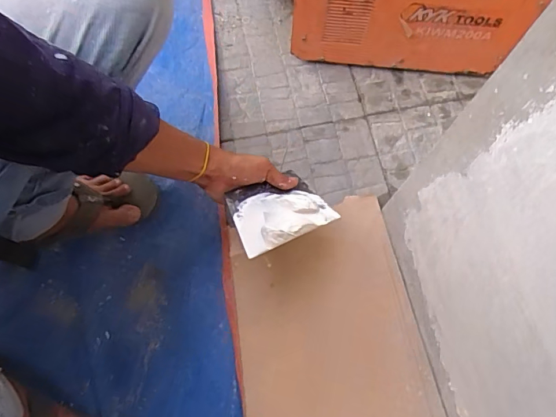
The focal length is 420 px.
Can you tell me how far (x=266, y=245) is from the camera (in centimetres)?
53.2

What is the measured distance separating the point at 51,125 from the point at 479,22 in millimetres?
619

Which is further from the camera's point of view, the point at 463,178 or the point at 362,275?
the point at 362,275

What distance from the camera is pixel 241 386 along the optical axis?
1.973ft

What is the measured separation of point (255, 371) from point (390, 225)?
30.1 cm

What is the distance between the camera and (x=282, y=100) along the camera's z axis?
2.497 feet

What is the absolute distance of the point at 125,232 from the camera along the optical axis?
0.667 m

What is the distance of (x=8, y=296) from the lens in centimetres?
63.1

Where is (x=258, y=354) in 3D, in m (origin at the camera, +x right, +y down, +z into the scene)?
(-0.030, 0.218, 0.632)

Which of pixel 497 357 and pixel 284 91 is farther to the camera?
pixel 284 91

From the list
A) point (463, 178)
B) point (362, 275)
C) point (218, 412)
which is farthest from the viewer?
point (362, 275)

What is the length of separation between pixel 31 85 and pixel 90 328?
0.426 m

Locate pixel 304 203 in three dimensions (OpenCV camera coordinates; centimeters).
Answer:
(3.6, -0.7, 57.6)

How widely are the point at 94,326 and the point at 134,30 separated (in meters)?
0.427

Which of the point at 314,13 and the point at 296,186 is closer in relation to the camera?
the point at 296,186

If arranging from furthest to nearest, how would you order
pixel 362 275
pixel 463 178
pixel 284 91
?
pixel 284 91, pixel 362 275, pixel 463 178

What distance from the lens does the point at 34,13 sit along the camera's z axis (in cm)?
38.1

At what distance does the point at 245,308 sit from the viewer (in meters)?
0.647

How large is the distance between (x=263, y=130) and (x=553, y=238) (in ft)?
1.648

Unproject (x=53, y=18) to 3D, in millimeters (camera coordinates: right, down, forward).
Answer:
(-203, -172, 384)

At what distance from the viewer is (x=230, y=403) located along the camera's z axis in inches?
23.19

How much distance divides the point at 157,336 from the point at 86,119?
1.223 feet

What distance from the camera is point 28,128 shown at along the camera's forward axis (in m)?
0.338
